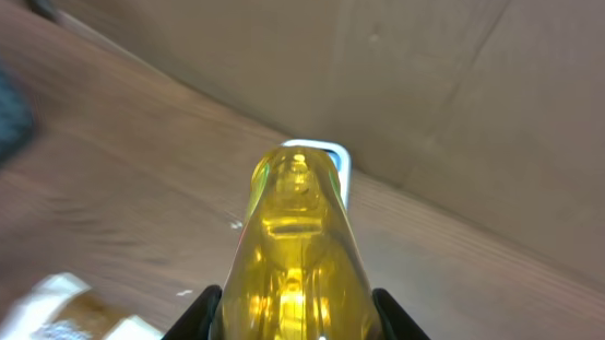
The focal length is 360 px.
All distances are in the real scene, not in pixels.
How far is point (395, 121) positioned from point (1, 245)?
1.704 feet

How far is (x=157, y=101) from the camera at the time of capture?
23.62 inches

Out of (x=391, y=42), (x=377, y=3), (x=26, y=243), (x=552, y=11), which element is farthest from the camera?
(x=26, y=243)

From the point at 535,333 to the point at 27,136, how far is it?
74.2 cm

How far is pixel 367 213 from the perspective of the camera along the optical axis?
19.77 inches

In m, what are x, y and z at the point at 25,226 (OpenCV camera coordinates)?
(-0.362, 0.074, 0.462)

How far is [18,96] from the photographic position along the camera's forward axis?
47.8 centimetres

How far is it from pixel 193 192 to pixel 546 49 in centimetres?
43.8

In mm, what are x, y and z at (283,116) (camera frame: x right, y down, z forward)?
(-29, -82, 548)

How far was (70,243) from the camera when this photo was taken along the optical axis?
17.85 inches

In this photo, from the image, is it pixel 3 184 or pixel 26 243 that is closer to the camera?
pixel 26 243

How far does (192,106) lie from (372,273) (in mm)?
393

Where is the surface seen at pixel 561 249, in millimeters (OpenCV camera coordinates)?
(336, 103, 446)

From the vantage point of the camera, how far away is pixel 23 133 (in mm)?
504

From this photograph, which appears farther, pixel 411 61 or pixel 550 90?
pixel 411 61

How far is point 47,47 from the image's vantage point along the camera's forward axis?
0.659 m

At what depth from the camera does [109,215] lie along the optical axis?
18.81 inches

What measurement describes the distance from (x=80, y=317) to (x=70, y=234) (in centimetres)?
12.1

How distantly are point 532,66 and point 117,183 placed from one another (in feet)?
1.702

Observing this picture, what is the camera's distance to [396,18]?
1.111ft

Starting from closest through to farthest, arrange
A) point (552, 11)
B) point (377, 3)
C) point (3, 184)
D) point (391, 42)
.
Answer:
1. point (552, 11)
2. point (377, 3)
3. point (391, 42)
4. point (3, 184)

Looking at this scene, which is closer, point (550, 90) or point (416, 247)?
point (550, 90)

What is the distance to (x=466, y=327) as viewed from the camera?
0.423 metres
